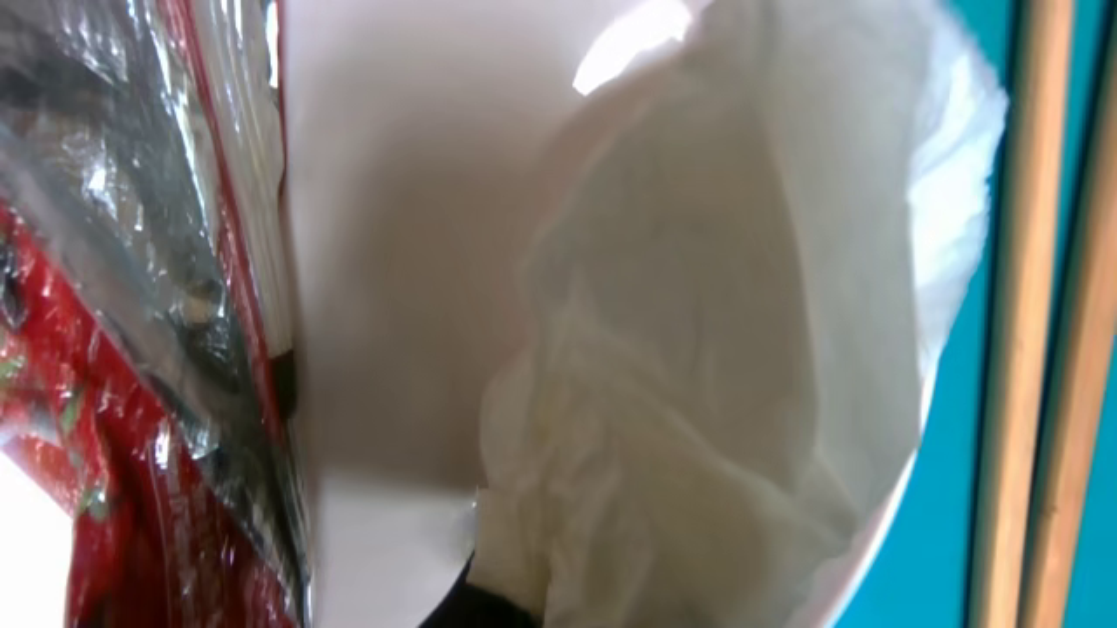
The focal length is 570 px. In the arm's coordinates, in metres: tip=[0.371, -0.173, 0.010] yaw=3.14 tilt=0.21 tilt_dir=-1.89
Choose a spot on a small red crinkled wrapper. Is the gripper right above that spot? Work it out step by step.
Small red crinkled wrapper: pixel (121, 349)
Spot straight below the gripper: (549, 461)
Error right in the image ≈ -0.073 m
Error up in the image ≈ 0.027 m
Image right, in the arm's axes = (cos(yaw), sin(yaw)) = (cos(3.14), sin(3.14)) = (-1.000, 0.002)
Image up, in the arm's axes = (-sin(yaw), cos(yaw)) = (-0.002, -1.000)
Move = error right * image right + error up * image up = -0.073 * (-1.000, 0.002) + 0.027 * (-0.002, -1.000) = (0.073, -0.027) m
Goal = tip + move = (0.371, -0.173) + (0.073, -0.027) = (0.444, -0.200) m
Length of the move = sqrt(0.073^2 + (-0.027)^2) = 0.078 m
Lined up (within 0.02 m)? 0.078 >= 0.02, so no
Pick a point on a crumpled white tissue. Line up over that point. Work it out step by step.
Crumpled white tissue: pixel (733, 349)
Spot straight below the gripper: (549, 461)
Error right in the image ≈ 0.032 m
Error up in the image ≈ 0.026 m
Image right, in the arm's axes = (cos(yaw), sin(yaw)) = (cos(3.14), sin(3.14)) = (-1.000, 0.002)
Image up, in the arm's axes = (-sin(yaw), cos(yaw)) = (-0.002, -1.000)
Move = error right * image right + error up * image up = 0.032 * (-1.000, 0.002) + 0.026 * (-0.002, -1.000) = (-0.032, -0.026) m
Goal = tip + move = (0.371, -0.173) + (-0.032, -0.026) = (0.339, -0.199) m
Length of the move = sqrt((-0.032)^2 + (-0.026)^2) = 0.041 m
Lined up before the move (within 0.02 m)? 0.041 >= 0.02, so no
